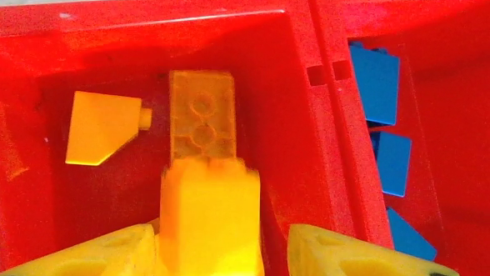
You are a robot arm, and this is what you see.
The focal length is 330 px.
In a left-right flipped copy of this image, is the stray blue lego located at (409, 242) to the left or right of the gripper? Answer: left
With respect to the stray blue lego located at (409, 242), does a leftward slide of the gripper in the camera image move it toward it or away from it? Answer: away from it
